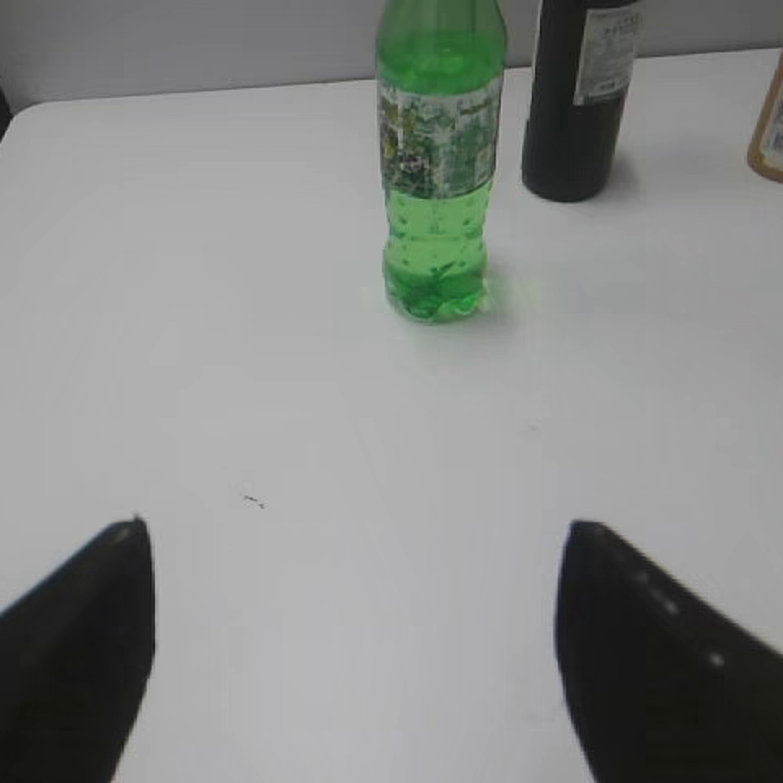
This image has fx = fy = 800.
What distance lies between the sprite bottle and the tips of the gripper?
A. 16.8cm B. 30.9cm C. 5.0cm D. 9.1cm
B
